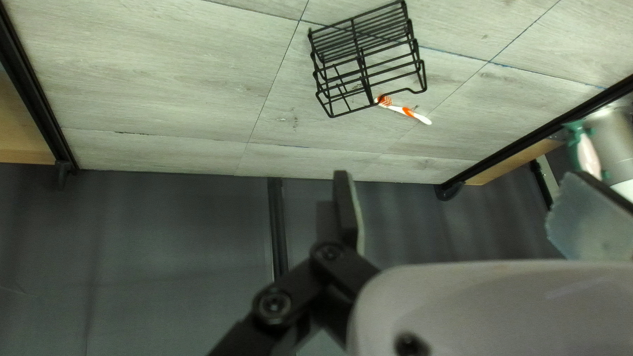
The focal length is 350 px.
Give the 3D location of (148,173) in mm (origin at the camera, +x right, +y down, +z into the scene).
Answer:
(-378, -5, 826)

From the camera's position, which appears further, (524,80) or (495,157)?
(495,157)

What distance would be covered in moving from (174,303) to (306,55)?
581mm

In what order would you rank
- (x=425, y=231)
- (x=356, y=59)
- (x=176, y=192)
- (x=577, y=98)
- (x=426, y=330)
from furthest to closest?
(x=425, y=231), (x=176, y=192), (x=577, y=98), (x=356, y=59), (x=426, y=330)

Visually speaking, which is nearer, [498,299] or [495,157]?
[498,299]

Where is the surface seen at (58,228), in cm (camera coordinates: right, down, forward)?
(-50.0, 10.6, 70.3)

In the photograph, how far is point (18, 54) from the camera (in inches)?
16.28

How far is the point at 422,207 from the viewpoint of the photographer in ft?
3.387

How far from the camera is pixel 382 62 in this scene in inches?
19.21

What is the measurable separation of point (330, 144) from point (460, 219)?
0.537m

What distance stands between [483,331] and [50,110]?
0.636 meters

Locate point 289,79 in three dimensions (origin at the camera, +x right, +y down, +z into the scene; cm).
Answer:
(-3.3, -14.3, 52.8)

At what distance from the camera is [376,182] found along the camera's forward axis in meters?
1.017

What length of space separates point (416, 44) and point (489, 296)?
0.432 meters

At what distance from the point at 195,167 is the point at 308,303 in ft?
2.337

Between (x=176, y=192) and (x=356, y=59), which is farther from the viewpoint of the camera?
(x=176, y=192)

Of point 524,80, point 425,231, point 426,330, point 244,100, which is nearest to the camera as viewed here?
point 426,330

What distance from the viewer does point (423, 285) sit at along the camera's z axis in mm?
77

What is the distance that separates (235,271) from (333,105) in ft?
1.531

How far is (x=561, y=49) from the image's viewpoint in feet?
1.752

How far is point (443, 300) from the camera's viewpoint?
7.4 centimetres

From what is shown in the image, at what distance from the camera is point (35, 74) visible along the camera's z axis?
0.464m

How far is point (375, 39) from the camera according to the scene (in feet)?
1.540
